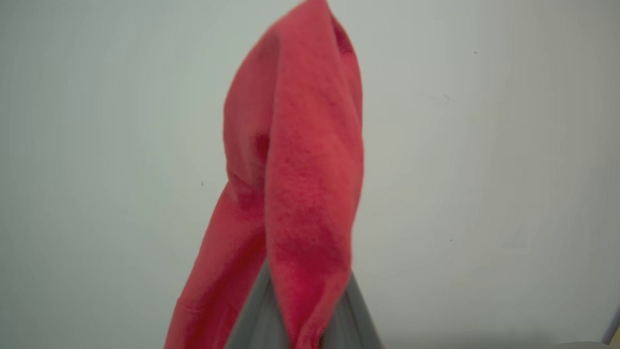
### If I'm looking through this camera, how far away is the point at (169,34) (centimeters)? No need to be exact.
That's 36 cm.

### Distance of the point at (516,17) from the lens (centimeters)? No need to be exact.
The camera is 44 cm from the point at (516,17).

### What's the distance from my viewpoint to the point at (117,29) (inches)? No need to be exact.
Depth: 14 in.

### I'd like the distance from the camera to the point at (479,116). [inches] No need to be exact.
I'd estimate 19 in.

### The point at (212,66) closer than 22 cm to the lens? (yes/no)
no

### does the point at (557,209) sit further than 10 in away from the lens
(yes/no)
yes

